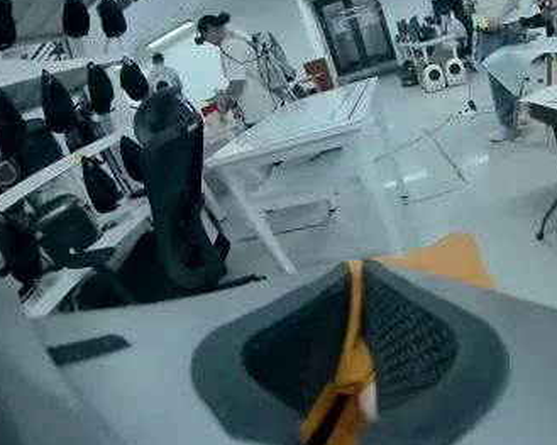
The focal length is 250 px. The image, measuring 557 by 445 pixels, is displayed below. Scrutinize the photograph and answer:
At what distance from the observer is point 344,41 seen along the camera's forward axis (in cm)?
402.0

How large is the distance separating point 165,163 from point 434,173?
1636 millimetres

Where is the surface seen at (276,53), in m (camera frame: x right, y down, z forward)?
(-0.078, -1.228, 1.662)

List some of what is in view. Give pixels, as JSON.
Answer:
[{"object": "orange pillow", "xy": [442, 254]}]

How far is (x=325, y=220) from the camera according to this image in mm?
1771

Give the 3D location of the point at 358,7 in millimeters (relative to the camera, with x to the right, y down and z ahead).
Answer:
(1302, -4049, 3582)

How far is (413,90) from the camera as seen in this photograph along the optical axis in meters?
3.415

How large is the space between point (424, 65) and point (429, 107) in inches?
47.51

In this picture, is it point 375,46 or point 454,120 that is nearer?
point 454,120

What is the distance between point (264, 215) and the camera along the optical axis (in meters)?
2.217

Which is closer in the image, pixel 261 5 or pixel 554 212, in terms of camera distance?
pixel 554 212

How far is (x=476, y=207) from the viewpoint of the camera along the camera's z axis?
3.780 feet

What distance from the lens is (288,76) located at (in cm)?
175.0

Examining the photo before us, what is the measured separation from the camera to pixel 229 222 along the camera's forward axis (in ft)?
7.924

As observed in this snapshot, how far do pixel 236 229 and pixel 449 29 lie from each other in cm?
457.7

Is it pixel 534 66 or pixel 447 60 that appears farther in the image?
pixel 447 60

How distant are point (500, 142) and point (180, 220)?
213.0 cm

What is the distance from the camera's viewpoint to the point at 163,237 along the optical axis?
3.268ft
